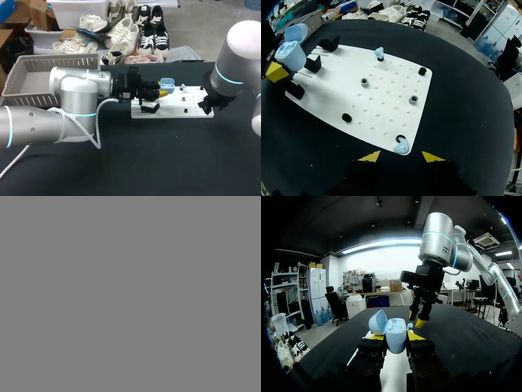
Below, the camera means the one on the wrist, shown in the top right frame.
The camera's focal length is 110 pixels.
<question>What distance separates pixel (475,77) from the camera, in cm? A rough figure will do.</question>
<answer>22 cm.</answer>
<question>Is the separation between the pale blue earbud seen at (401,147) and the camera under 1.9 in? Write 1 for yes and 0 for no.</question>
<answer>0</answer>
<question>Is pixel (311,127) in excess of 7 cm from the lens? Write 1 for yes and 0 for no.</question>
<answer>1</answer>
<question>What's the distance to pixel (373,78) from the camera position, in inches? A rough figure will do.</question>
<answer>I'd estimate 7 in.</answer>
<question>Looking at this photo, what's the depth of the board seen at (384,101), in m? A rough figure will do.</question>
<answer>Around 0.16 m.</answer>
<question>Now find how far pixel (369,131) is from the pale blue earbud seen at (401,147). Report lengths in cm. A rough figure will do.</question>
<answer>Straight line: 5 cm.</answer>
